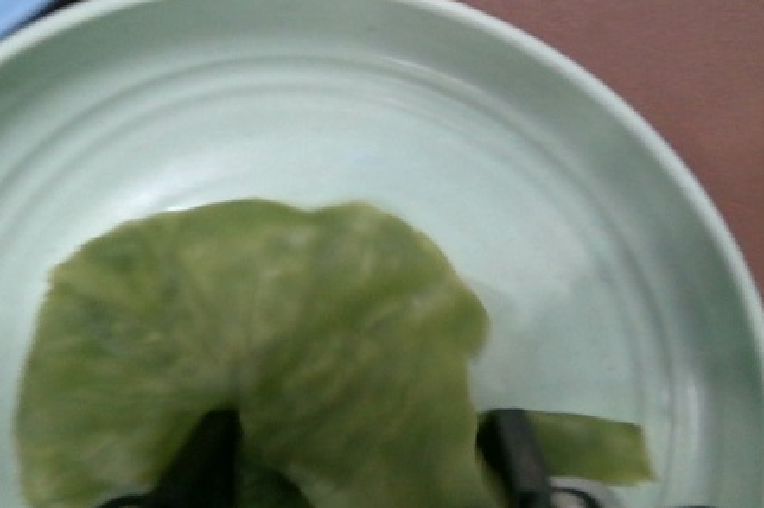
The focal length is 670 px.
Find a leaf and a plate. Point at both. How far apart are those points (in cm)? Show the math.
Leaf: at (253, 327), depth ≈ 13.4 cm
Plate: at (372, 68), depth ≈ 12.9 cm
Offset in the image plane ≈ 5.6 cm
Depth offset = 13.4 − 12.9 = 0.5 cm
Total distance = √(offset in the image plane² + depth offset²) = √(5.6² + 0.5²) = 5.6 cm
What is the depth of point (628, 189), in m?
0.130
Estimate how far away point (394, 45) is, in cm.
12.5
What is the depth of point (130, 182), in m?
0.140
